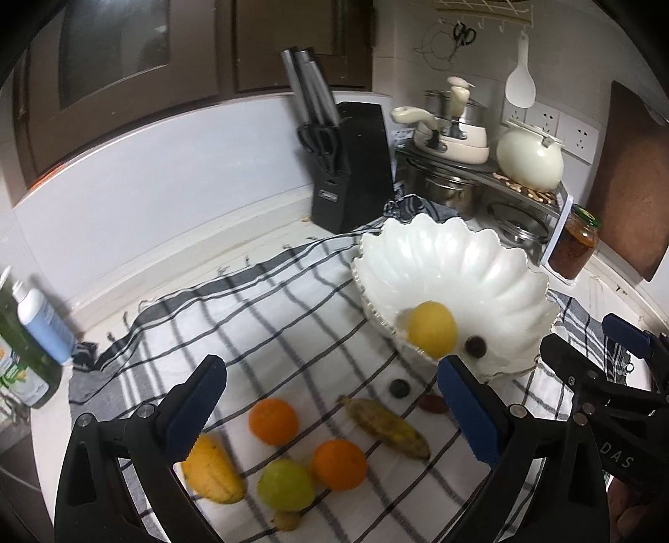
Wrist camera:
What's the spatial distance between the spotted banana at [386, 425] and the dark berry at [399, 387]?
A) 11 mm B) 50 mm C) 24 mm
B
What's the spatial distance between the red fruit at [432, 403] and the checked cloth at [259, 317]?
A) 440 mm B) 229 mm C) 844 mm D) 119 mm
B
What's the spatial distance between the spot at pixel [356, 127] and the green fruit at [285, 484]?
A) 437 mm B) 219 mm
A
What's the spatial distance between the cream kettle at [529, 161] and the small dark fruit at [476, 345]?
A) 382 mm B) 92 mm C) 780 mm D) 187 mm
A
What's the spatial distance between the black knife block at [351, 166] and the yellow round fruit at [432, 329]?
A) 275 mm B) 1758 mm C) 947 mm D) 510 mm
A
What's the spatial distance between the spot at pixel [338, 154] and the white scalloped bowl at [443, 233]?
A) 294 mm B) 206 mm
B
